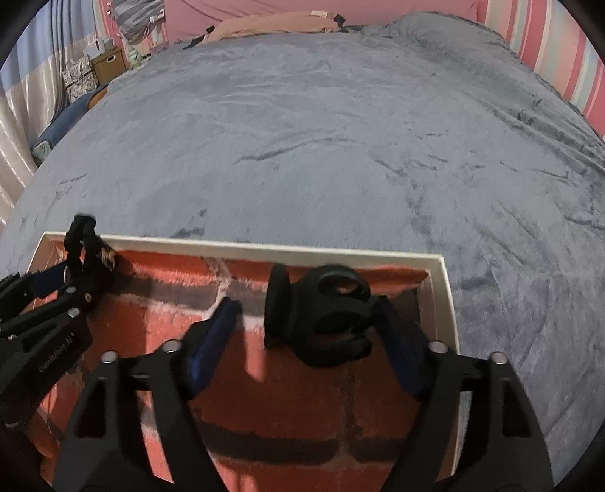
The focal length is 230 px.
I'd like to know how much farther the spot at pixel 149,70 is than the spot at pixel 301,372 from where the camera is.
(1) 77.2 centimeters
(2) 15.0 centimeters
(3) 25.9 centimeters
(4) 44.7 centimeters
4

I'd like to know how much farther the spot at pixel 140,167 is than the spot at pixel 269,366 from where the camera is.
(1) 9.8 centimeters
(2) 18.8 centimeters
1

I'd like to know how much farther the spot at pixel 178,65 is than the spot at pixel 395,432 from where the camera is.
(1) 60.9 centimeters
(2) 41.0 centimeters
2

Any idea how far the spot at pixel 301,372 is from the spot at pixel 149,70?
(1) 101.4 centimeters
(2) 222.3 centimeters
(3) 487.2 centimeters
1

